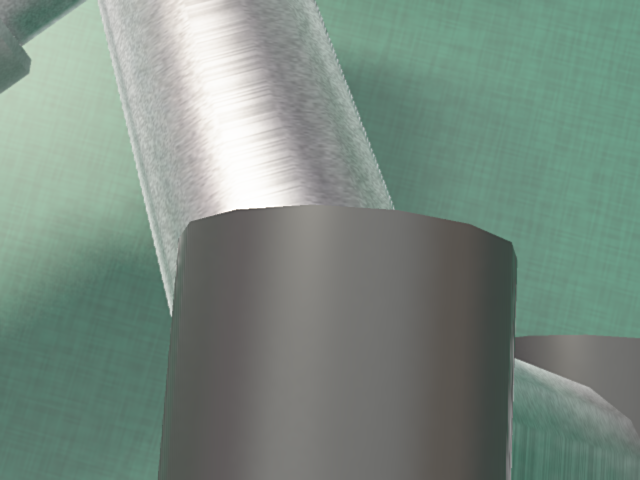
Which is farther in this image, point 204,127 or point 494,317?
point 204,127

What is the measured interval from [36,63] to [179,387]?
32.9cm

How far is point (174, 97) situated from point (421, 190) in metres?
0.253

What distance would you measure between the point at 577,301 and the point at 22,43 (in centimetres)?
24.7

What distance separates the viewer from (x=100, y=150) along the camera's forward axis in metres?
0.570

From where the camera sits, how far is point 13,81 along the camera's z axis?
42.1 cm

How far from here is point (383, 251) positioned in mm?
267

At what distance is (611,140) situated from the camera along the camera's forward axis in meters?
0.573

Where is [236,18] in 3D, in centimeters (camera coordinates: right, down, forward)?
(-2.0, -5.3, 33.4)

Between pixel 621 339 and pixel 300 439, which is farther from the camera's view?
pixel 621 339

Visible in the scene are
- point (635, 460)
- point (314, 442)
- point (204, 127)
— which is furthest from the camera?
point (635, 460)

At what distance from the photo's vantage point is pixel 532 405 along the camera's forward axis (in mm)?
319

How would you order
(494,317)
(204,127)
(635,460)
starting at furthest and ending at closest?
1. (635,460)
2. (204,127)
3. (494,317)

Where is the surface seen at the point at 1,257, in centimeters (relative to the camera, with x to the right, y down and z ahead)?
(-12.7, 0.7, 56.0)

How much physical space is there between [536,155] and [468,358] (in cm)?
31.1

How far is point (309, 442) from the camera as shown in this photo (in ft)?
0.847

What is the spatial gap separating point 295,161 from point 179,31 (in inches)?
2.08

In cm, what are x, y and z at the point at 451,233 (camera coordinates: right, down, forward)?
(2.6, -0.1, 27.3)

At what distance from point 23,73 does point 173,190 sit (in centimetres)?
12.5

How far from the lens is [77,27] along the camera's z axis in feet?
1.910

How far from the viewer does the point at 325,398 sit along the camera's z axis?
260 millimetres

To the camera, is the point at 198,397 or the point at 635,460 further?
the point at 635,460

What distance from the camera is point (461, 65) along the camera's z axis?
0.580 metres
